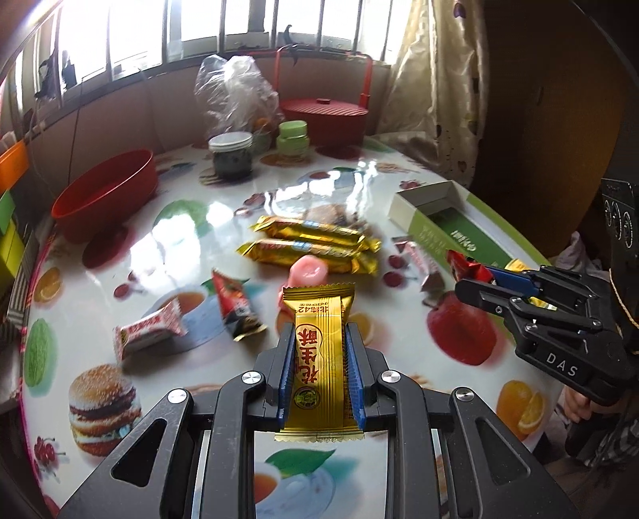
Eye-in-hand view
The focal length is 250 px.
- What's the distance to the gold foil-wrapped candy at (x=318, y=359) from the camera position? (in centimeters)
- Maybe 10 cm.
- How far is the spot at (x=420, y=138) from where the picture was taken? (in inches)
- Somewhere near 26 in.
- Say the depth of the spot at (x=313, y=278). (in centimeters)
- The camera is 18 cm from the spot at (x=313, y=278).
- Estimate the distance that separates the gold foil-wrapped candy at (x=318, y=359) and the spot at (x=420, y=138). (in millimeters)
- They're about 786 mm apart.
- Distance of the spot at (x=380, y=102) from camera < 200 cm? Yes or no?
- yes
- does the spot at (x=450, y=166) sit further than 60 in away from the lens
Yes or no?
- no
